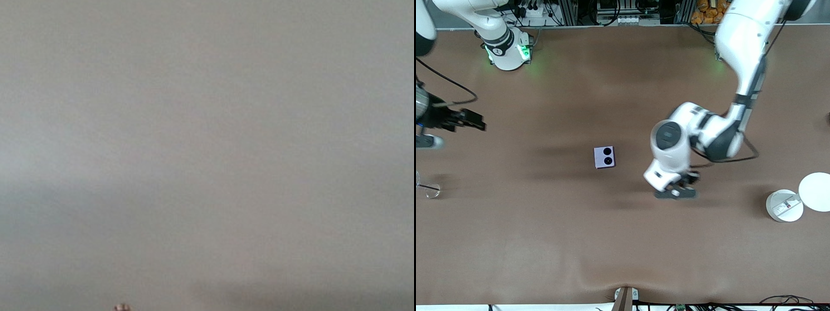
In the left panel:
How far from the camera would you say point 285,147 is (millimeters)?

254 millimeters

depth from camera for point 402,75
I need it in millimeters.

246 millimeters

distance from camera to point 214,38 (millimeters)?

261 millimeters

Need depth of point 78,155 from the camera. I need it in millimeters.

271 millimeters

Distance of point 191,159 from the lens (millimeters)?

261 millimeters

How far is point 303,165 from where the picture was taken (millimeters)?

252 millimeters

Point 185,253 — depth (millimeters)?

261 millimeters

